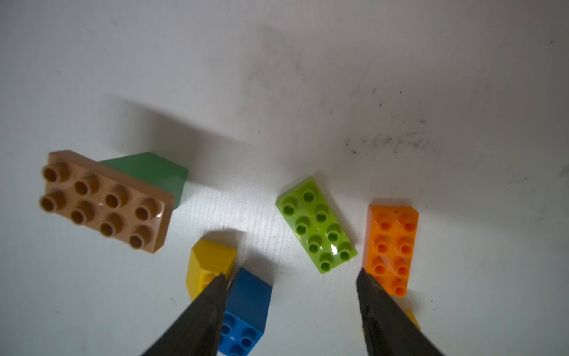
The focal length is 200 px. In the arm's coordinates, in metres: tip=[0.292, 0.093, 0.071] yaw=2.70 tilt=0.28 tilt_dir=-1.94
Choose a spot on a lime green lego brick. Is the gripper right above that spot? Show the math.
Lime green lego brick: at (303, 205)
Going straight down, the gripper lands at: (290, 227)
Gap right in the picture ~ 0.010 m
Gap up in the picture ~ 0.021 m
Picture right, in the arm's axes = (cos(yaw), sin(yaw)) = (cos(2.70), sin(2.70)) = (-0.904, 0.427)
Picture up, in the arm's axes = (-sin(yaw), cos(yaw)) = (-0.427, -0.904)
Move = gap right * picture right + gap up * picture up = 0.010 * (-0.904, 0.427) + 0.021 * (-0.427, -0.904) = (-0.018, -0.015) m
Target = tip + move = (0.292, 0.093) + (-0.018, -0.015) = (0.274, 0.078) m
Length of the move = sqrt((-0.018)**2 + (-0.015)**2) = 0.023 m
Lined up (within 0.02 m)? 0.023 >= 0.02, so no
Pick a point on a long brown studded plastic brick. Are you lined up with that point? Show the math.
Long brown studded plastic brick: at (105, 200)
Going straight down, the gripper lands at: (290, 227)
Gap right in the picture ~ -0.091 m
Gap up in the picture ~ 0.036 m
Picture right, in the arm's axes = (cos(yaw), sin(yaw)) = (cos(2.70), sin(2.70)) = (-0.904, 0.427)
Picture up, in the arm's axes = (-sin(yaw), cos(yaw)) = (-0.427, -0.904)
Move = gap right * picture right + gap up * picture up = -0.091 * (-0.904, 0.427) + 0.036 * (-0.427, -0.904) = (0.067, -0.071) m
Target = tip + move = (0.292, 0.093) + (0.067, -0.071) = (0.359, 0.022) m
Length of the move = sqrt(0.067**2 + (-0.071)**2) = 0.098 m
Lined up (within 0.02 m)? 0.098 >= 0.02, so no
